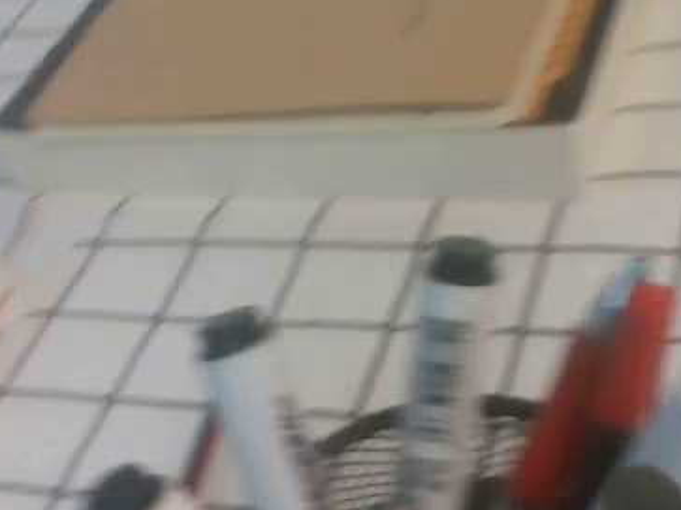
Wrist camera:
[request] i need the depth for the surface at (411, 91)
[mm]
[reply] 426 millimetres
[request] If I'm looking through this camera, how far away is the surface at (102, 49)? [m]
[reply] 0.516 metres
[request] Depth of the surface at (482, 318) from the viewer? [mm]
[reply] 212 millimetres
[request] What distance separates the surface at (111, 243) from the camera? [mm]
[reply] 483 millimetres
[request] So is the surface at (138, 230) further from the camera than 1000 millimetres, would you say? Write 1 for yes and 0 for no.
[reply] 0
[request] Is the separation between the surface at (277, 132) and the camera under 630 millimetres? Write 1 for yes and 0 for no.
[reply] 1
